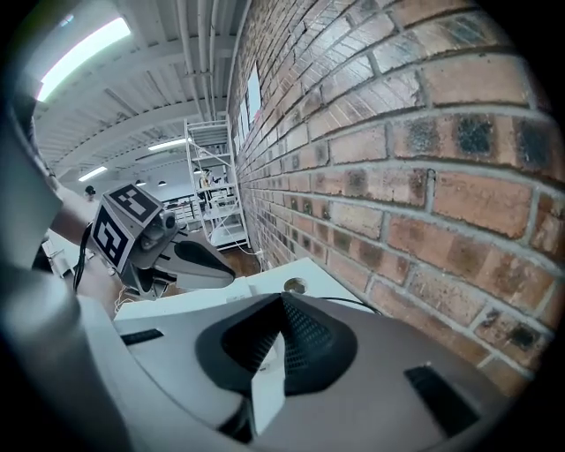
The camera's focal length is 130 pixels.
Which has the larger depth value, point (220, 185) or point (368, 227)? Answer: point (220, 185)
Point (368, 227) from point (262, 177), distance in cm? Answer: 59.8 cm
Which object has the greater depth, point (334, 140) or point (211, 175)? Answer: point (211, 175)
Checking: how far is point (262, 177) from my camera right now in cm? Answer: 67.8 cm
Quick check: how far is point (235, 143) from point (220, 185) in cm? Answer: 59.4 cm
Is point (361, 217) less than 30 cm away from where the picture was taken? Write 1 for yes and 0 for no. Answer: 1
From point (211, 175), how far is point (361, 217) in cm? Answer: 202.0 cm
